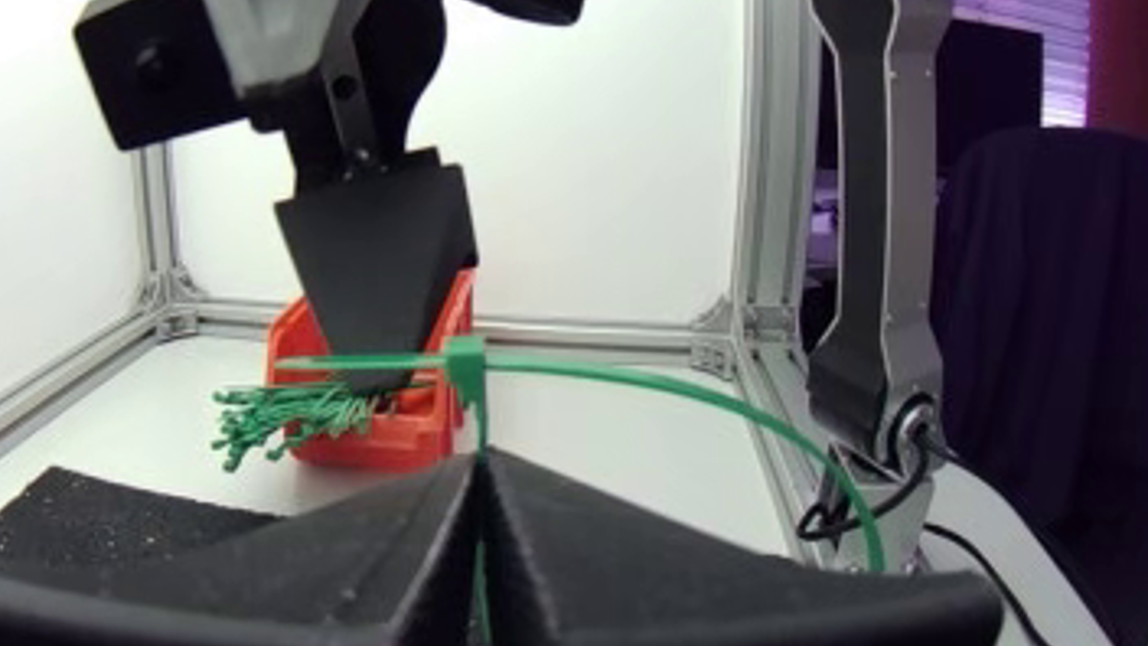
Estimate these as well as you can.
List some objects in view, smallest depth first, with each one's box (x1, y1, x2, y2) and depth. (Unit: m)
red plastic bin: [264, 268, 473, 473]; 0.538 m
black monitor: [815, 20, 1044, 176]; 1.490 m

